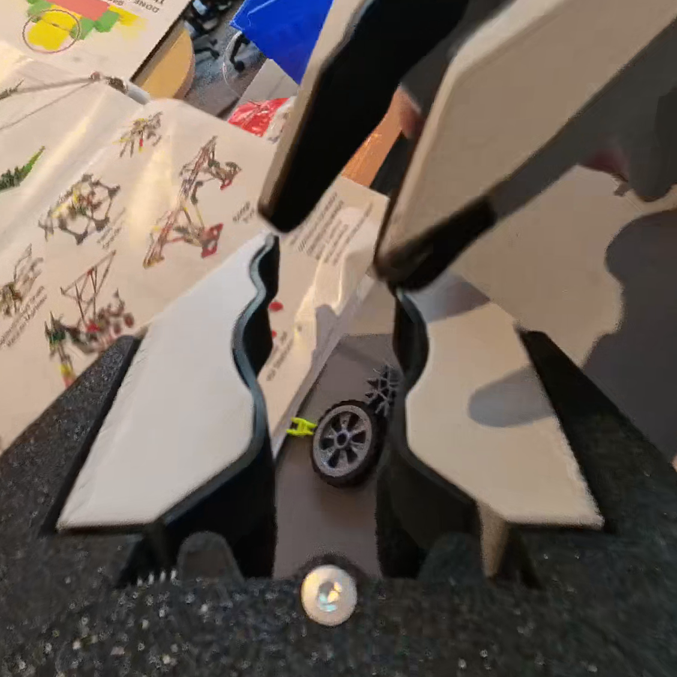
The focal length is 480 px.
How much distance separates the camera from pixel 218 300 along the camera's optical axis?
0.102 m

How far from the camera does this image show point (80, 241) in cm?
18.3

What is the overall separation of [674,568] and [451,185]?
5.3 centimetres

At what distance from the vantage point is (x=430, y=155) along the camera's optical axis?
5.6 cm

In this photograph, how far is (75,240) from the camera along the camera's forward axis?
18.4cm

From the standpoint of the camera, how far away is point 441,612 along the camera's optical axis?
0.175 feet

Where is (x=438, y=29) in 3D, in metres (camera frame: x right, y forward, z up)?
(0.018, 0.081, 0.057)

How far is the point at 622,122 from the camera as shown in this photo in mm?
57

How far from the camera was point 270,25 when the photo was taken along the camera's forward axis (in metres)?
0.435

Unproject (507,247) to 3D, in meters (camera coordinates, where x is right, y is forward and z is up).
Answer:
(0.093, 0.264, 0.054)

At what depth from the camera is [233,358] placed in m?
0.088

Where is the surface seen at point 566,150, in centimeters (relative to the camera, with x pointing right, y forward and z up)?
(2.8, 5.6, 2.3)

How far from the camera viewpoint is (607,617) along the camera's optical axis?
57 millimetres
